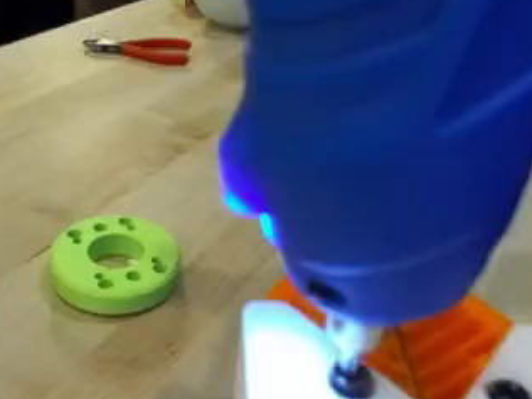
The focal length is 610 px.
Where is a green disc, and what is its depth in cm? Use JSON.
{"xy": [115, 256], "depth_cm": 43.7}
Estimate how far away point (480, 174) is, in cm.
8.1
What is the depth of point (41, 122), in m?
0.602
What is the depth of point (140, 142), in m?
0.586
